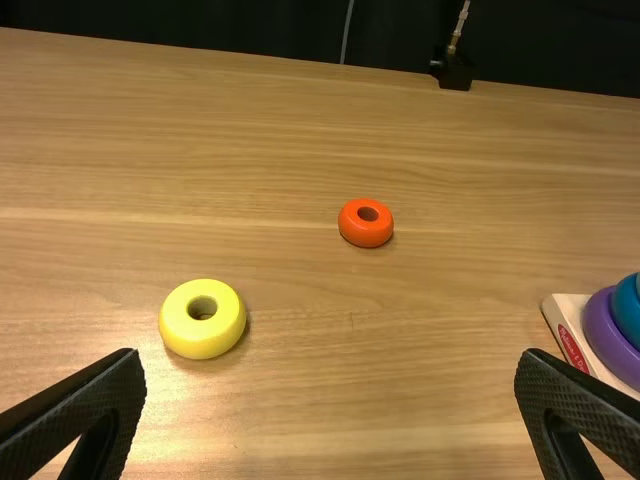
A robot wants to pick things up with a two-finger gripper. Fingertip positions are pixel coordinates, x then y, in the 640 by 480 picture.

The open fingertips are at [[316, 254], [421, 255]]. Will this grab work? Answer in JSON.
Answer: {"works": false, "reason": "slips"}

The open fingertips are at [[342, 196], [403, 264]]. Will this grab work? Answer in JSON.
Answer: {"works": true}

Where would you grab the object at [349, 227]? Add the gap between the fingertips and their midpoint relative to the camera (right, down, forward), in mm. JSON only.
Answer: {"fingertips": [[325, 218], [403, 240]], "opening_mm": 64, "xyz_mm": [32, -7, 311]}

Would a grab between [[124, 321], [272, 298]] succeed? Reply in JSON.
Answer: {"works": true}

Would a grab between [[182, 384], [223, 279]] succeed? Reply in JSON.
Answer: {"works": true}

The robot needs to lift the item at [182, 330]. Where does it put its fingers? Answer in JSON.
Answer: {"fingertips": [[140, 337], [263, 315]]}

